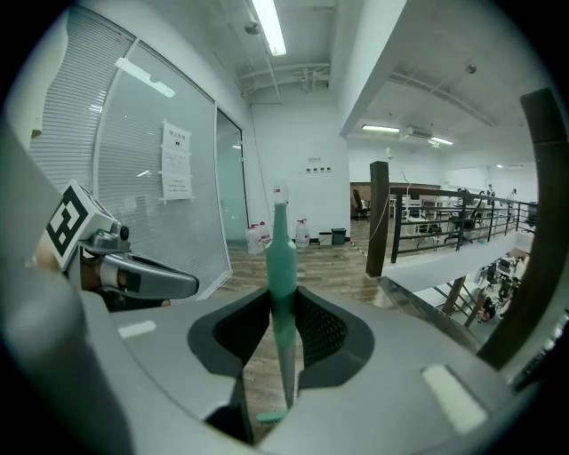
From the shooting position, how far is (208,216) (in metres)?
1.395

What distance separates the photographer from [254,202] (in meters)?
2.646

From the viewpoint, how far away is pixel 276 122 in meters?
2.381

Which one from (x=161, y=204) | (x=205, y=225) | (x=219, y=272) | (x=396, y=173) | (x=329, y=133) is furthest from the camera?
(x=396, y=173)

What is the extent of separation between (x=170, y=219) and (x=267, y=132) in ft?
7.977

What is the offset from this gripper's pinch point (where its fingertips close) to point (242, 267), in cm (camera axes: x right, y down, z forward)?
(-61.3, 63.5, 175.1)

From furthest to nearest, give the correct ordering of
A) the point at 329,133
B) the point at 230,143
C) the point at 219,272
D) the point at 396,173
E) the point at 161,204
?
the point at 396,173 → the point at 329,133 → the point at 230,143 → the point at 219,272 → the point at 161,204

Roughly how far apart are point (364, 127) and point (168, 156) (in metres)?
4.328

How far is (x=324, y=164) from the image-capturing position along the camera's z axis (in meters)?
2.409

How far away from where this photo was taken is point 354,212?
185.16 inches

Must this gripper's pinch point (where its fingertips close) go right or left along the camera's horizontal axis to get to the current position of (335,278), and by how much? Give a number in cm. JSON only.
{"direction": "right", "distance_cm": 60.1}

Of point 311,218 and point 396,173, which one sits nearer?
point 311,218

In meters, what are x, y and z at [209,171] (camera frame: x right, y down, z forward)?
(-0.871, -0.567, 1.389)

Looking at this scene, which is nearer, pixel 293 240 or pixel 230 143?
pixel 230 143

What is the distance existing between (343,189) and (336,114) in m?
1.556

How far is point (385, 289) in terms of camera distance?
1.101 m

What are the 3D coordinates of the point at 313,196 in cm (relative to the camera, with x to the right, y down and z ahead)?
(55.1, -46.5, 253.5)

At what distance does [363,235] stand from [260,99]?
3816 mm

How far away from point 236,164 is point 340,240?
95.10 inches

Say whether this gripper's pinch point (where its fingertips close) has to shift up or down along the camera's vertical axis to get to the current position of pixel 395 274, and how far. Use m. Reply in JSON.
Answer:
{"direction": "down", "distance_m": 0.574}

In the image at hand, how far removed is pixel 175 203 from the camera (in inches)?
37.91

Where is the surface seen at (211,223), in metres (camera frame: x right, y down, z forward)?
(-0.849, 0.030, 1.440)

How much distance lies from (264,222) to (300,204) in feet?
2.675

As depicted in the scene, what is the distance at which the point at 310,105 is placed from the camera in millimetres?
2210

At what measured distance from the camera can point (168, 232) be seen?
89.0 centimetres

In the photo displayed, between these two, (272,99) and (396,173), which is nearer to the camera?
(272,99)

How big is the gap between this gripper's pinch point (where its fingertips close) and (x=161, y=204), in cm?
120.5
